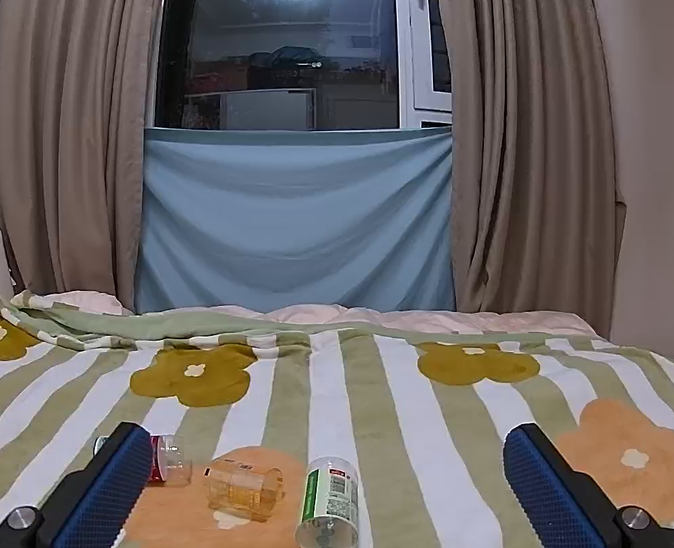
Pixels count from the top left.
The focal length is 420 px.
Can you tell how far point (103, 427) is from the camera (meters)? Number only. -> 0.56
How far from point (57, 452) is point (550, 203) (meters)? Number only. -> 1.43
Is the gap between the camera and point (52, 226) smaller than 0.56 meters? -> Nope.
